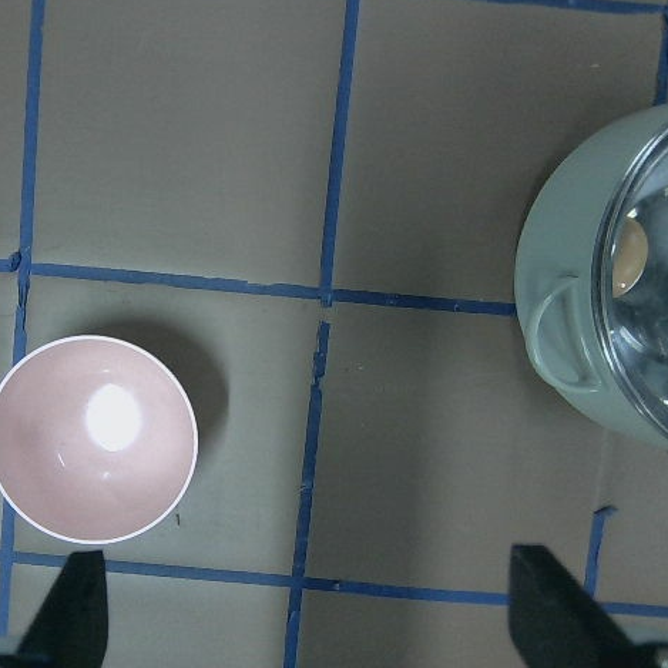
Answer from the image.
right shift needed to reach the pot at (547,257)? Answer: Yes
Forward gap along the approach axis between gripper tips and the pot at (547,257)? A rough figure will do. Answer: 0.29m
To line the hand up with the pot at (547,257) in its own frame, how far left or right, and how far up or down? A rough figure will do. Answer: Right 0.18m; up 0.07m
